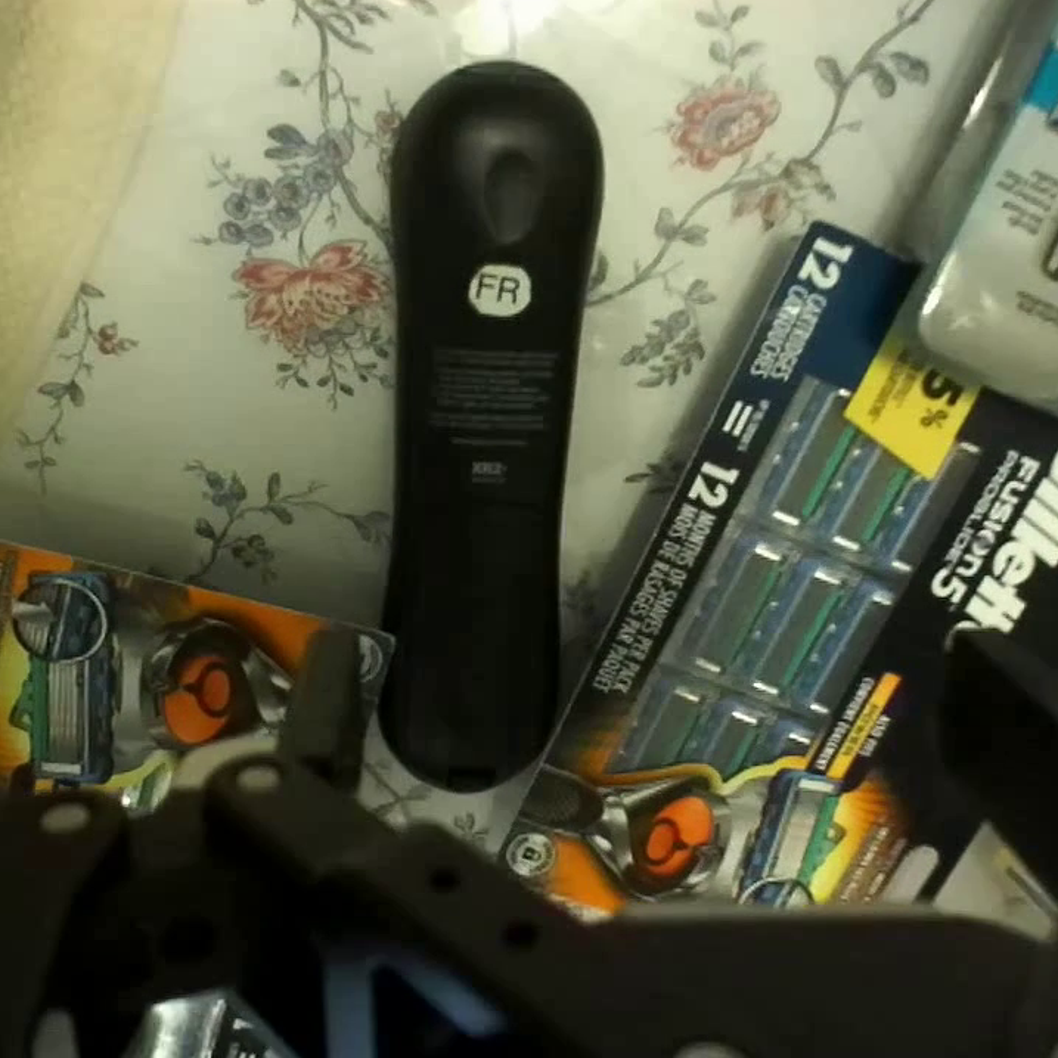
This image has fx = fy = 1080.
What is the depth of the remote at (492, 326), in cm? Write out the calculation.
True size ≈ 19.2 cm
Opposite edges: (481, 793), (499, 62)
Size in pixels = sqrt((499 - 481)^2 + (793 - 62)^2) = 731 px
Distance from the camera = focal length * true size / size in pixels = 1080 * 19.2 / 731 = 28.4 cm
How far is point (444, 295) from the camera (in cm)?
25.7
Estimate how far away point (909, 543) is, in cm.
28.8
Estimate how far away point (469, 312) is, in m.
0.257
